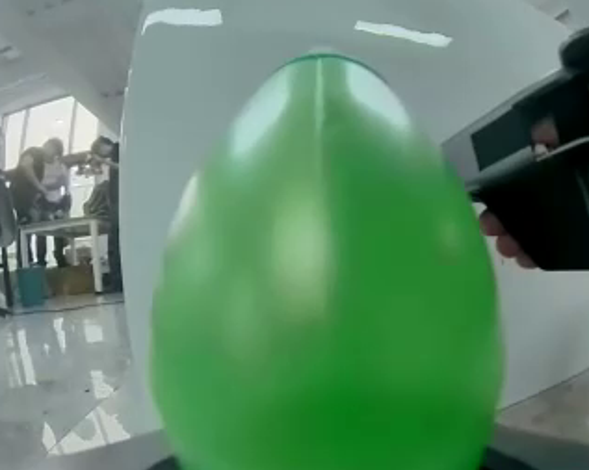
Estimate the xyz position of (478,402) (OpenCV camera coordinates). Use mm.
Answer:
(45, 41, 53)

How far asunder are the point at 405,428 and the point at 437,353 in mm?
19

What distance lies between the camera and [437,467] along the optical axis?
4.9cm

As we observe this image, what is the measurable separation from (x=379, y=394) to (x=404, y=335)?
1.4 cm

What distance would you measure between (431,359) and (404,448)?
0.89 inches

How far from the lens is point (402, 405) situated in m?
0.052

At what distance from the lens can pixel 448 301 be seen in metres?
0.056

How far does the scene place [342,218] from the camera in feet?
0.204

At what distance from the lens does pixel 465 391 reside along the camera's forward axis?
53 mm

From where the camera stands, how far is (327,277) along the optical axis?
6.0cm

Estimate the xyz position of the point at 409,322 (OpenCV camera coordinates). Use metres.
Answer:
(0.025, 0.019, 0.055)

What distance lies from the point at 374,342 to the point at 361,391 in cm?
1.1

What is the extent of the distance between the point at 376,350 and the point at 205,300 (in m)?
0.041

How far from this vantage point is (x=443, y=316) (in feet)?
0.182

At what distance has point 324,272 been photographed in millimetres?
60

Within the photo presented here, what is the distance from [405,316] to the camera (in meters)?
0.056

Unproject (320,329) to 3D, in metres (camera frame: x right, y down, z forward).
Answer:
(0.005, 0.020, 0.058)
